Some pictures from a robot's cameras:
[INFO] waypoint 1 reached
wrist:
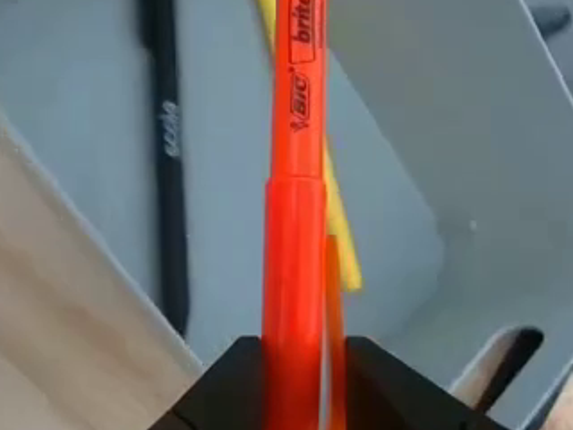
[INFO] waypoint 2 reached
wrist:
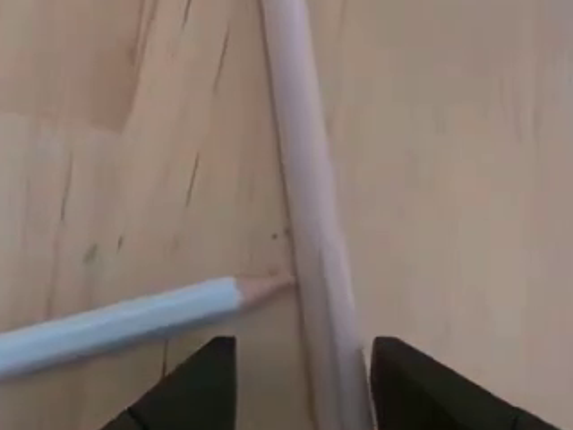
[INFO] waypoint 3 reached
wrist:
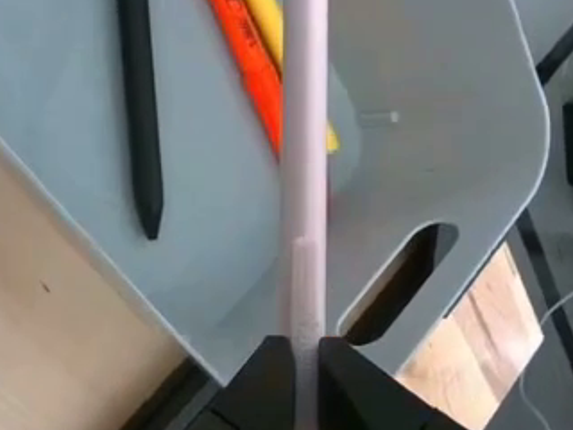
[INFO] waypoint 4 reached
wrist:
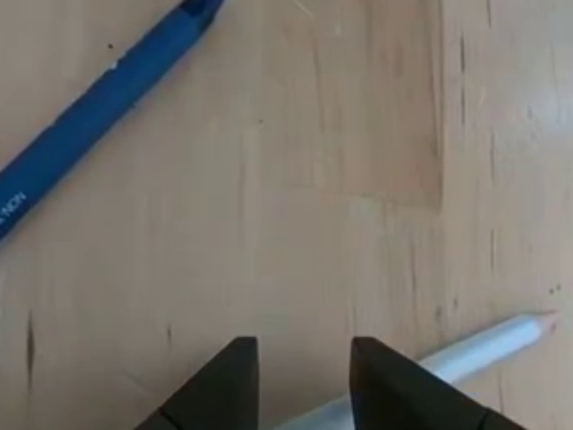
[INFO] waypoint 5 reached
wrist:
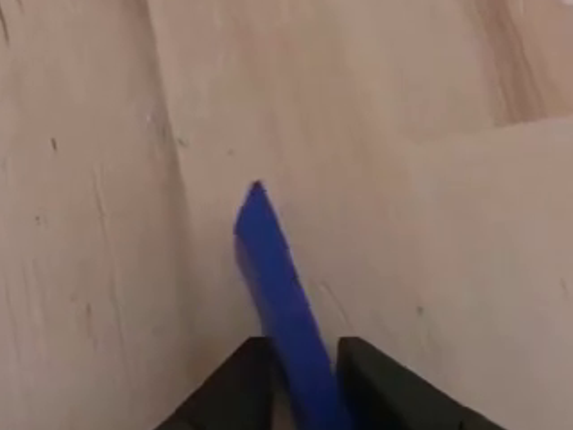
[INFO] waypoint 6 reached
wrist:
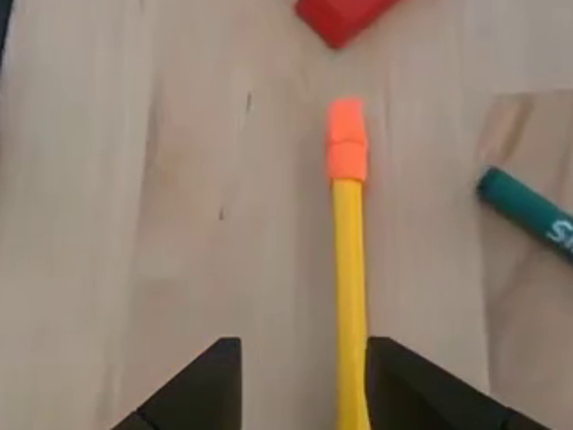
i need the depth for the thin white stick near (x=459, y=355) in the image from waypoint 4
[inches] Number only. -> 5.0
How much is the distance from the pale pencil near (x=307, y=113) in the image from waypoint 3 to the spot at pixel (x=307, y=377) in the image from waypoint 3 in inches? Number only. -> 2.0
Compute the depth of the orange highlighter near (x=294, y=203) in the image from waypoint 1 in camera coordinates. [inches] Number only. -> 4.2
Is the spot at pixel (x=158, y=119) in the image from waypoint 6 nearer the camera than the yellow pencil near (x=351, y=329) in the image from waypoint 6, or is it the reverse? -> yellow pencil near (x=351, y=329) in the image from waypoint 6
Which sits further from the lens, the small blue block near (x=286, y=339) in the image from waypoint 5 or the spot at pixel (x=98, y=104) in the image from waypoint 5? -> spot at pixel (x=98, y=104) in the image from waypoint 5
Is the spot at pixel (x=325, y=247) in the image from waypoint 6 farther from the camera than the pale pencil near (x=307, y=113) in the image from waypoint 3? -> Yes.
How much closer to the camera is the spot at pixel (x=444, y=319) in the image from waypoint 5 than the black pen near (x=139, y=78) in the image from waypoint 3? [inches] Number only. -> 3.0
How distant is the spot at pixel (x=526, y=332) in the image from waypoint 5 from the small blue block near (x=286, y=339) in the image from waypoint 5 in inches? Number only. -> 2.0
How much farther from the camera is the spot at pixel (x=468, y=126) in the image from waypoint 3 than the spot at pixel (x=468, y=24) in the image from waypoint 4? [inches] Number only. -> 1.8
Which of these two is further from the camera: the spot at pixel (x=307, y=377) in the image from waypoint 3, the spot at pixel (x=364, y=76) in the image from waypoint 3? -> spot at pixel (x=364, y=76) in the image from waypoint 3
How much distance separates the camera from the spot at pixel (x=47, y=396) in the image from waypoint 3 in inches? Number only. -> 7.3
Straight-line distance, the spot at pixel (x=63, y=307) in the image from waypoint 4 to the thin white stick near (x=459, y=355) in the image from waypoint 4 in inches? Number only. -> 3.3
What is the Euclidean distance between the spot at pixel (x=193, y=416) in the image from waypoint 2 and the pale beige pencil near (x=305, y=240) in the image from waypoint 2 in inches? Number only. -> 2.0
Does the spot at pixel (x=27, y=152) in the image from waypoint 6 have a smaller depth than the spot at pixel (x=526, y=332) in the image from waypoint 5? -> No.
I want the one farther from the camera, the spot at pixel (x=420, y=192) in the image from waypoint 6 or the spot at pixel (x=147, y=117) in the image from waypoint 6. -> spot at pixel (x=147, y=117) in the image from waypoint 6
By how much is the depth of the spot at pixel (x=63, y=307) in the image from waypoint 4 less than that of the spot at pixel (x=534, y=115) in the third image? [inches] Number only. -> 3.8
